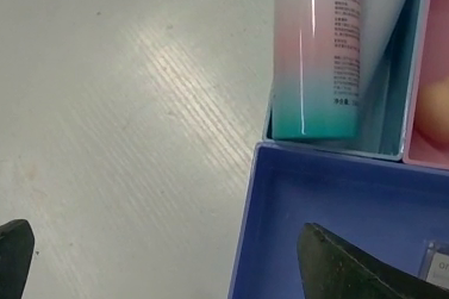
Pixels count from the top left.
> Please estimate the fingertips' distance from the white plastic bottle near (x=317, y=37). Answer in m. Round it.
~0.14 meters
